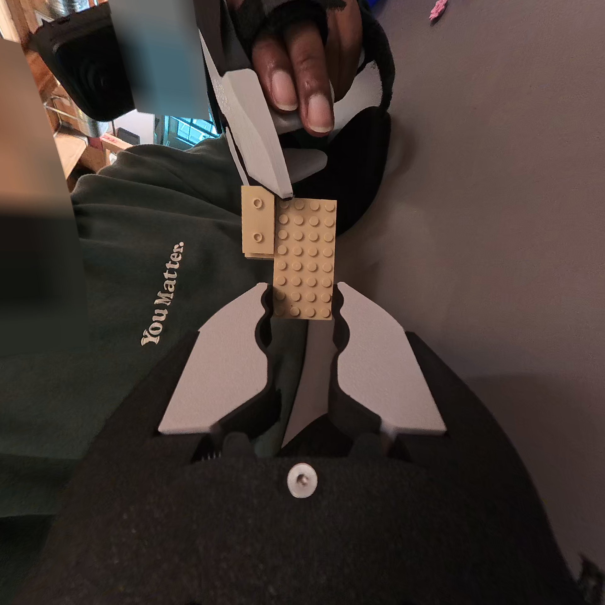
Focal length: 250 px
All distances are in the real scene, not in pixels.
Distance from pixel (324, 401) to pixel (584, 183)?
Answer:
0.20 meters
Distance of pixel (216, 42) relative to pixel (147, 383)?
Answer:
0.14 meters
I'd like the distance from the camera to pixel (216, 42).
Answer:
0.11 meters
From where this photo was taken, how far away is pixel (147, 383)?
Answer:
0.07 meters
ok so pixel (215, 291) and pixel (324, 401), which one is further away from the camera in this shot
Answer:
pixel (215, 291)
